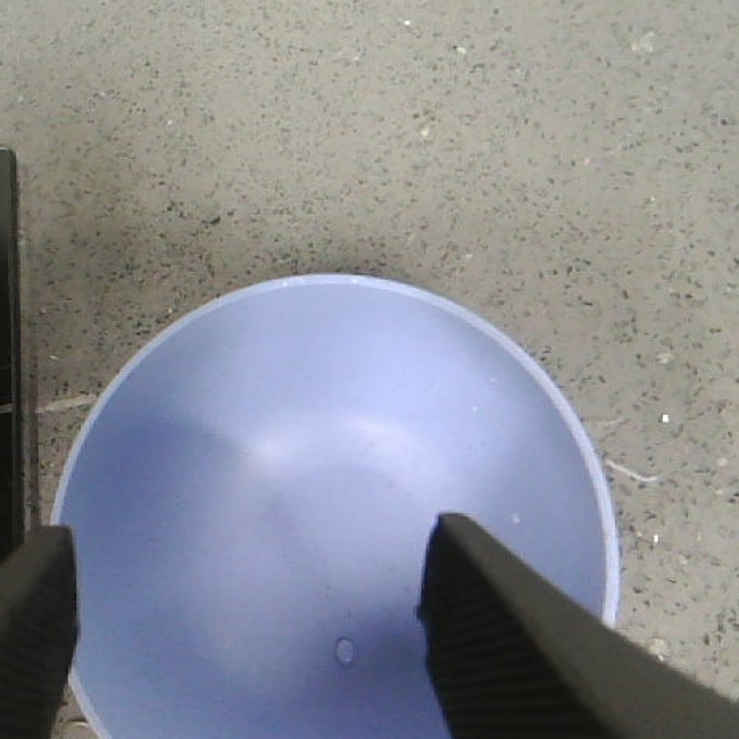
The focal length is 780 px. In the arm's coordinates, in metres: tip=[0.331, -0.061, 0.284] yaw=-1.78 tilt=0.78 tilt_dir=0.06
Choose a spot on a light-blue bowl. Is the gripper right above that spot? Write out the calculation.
Light-blue bowl: at (266, 468)
Where the gripper would land: (381, 631)
Offset right in the image: about -0.036 m
Offset up in the image: about 0.057 m
Image right, in the arm's axes = (cos(yaw), sin(yaw)) = (cos(-1.78), sin(-1.78)) = (-0.208, -0.978)
Image up, in the arm's axes = (-sin(yaw), cos(yaw)) = (0.978, -0.208)
Move = offset right * image right + offset up * image up = -0.036 * (-0.208, -0.978) + 0.057 * (0.978, -0.208) = (0.063, 0.023) m
Goal = tip + move = (0.331, -0.061) + (0.063, 0.023) = (0.394, -0.038) m
Distance to move = sqrt(0.063^2 + 0.023^2) = 0.067 m
Lined up (within 0.02 m)? 0.067 >= 0.02, so no
